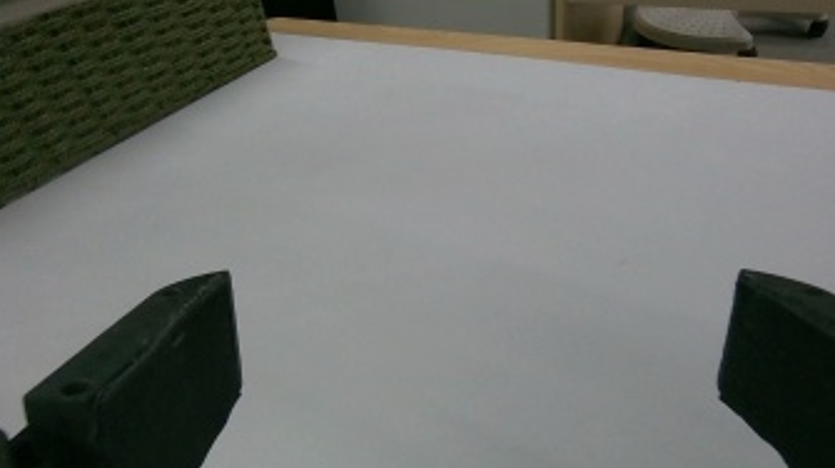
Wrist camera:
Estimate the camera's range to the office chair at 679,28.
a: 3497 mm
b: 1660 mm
b
